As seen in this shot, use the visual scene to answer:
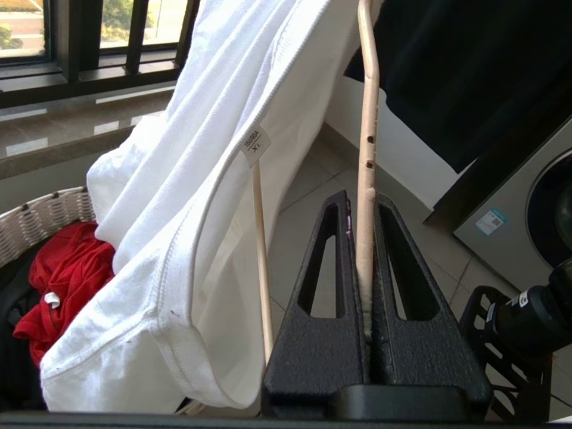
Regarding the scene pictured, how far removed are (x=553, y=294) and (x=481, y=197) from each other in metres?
0.975

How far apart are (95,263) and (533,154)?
123.7cm

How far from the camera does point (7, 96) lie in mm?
681

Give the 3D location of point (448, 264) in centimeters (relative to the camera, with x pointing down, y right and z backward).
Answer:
(18.2, 59.3, -136.1)

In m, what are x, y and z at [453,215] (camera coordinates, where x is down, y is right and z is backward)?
(0.006, 0.657, -1.466)

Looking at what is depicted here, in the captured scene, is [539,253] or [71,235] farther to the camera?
[539,253]

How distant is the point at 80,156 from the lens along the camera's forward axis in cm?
76.7

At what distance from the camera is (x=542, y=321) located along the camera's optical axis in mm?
471

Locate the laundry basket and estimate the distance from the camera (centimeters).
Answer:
[17, 220], 55.2 centimeters

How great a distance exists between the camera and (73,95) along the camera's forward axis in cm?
76.7

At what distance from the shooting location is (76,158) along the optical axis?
2.500 ft

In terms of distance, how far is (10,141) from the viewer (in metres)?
0.688

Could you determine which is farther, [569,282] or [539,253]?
[539,253]

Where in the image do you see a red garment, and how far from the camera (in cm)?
[68, 279], 51.3 cm

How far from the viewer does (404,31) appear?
696 mm

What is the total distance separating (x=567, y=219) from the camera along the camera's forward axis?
1.193 metres

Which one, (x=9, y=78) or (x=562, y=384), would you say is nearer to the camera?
(x=9, y=78)

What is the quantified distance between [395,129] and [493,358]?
3.208 ft

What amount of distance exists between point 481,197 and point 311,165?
0.639 m
